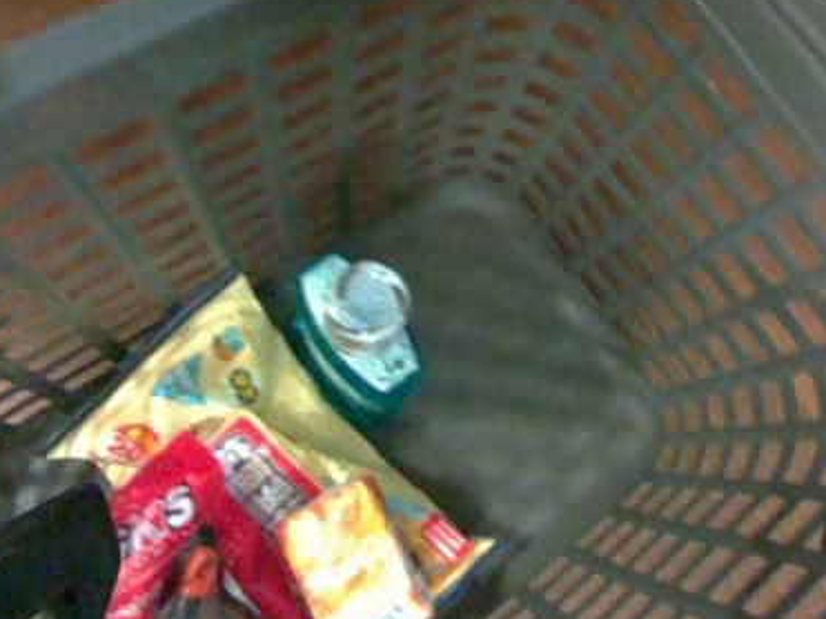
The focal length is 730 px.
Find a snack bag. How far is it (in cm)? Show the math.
Pixel: (368, 597)
Edges: (306, 593), (400, 547)
Span in pixels = sqrt((400 - 306)**2 + (593 - 547)**2) = 105 px
True span ~ 4.9 cm
Distance = focal length * true span / span in pixels = 730 * 4.9 / 105 = 34.1 cm
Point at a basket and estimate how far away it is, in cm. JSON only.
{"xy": [522, 54], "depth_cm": 36.0}
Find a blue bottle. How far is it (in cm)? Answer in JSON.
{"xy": [357, 350], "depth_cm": 30.1}
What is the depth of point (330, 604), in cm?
34.4
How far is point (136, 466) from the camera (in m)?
0.366
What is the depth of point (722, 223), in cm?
34.2
